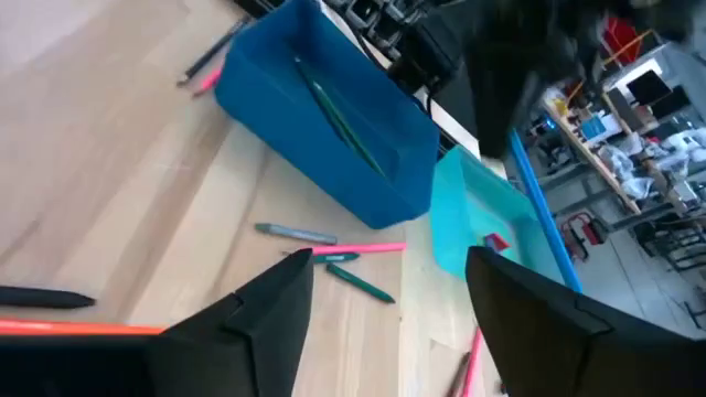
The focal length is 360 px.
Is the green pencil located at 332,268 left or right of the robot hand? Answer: left
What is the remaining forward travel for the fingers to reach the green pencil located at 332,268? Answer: approx. 8.0 in
